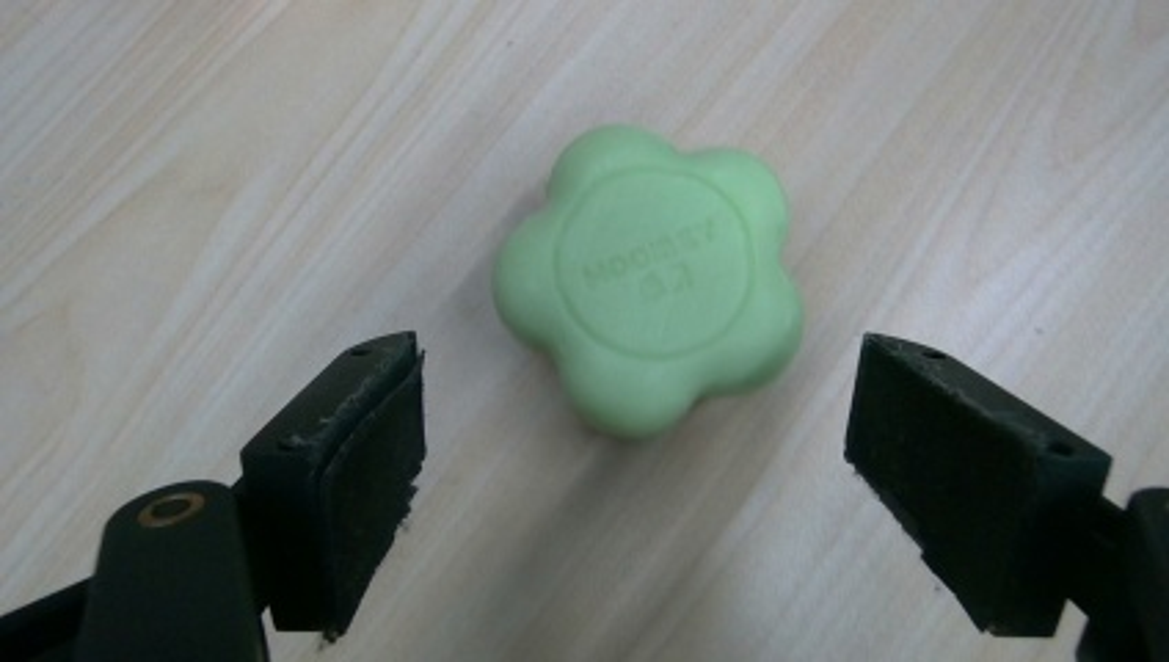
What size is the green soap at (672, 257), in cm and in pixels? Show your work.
Physical size ≈ 6.1 cm
Opposite edges: (515, 334), (783, 204)
Size in the image = √((783 − 515)² + (334 − 204)²) = 298 px
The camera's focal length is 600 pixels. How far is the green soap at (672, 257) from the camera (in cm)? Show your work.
Depth = focal length × physical size / size in the image = 600 × 6.1 / 298 = 12.3 cm
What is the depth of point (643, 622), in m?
0.141
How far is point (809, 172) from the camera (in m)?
0.155
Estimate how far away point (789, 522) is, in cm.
14.3
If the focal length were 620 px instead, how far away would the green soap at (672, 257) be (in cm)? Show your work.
Depth = focal length × physical size / size in the image = 620 × 6.1 / 298 = 12.7 cm
